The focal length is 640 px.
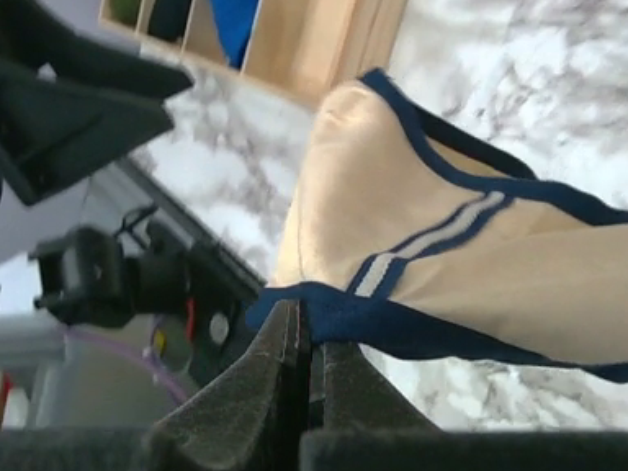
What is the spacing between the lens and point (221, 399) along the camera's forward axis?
0.086 meters

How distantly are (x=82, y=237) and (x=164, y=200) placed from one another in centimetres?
15.1

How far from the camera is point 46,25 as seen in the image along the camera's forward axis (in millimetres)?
404

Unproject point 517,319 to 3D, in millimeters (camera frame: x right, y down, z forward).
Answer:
(46, 19, 143)

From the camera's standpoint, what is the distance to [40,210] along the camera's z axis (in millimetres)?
874

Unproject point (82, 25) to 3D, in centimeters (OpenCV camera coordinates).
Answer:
(-28.2, -25.7, 78.9)

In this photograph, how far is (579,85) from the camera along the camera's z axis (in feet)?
1.202

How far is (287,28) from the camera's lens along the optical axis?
544mm

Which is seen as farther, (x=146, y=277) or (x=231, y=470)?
(x=146, y=277)

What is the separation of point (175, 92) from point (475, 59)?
0.656ft

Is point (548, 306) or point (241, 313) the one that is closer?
point (548, 306)

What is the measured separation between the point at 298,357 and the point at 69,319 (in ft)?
1.753

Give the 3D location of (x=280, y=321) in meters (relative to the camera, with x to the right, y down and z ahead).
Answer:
(-0.006, 0.016, 0.122)

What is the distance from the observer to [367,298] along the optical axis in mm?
139

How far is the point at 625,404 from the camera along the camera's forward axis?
0.341m

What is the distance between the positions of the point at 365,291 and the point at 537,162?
10.96 inches

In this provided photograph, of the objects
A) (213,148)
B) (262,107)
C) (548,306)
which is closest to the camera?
(548,306)

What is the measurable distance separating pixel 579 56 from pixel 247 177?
0.335 meters

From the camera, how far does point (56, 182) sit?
1.110 ft

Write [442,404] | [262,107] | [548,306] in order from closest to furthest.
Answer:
[548,306] < [442,404] < [262,107]

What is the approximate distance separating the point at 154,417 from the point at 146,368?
0.055 meters

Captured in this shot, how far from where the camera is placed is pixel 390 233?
0.531ft

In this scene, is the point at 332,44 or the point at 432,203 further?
the point at 332,44
